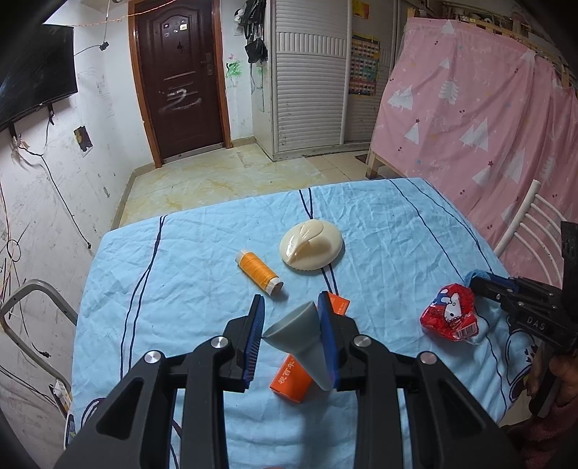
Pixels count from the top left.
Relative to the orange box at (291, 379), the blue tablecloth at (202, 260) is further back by 10 cm.
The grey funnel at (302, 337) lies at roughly 10 cm from the camera.
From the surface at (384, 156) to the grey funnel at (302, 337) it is 174 cm.
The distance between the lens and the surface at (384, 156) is 150 cm.
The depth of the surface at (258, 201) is 30 cm.
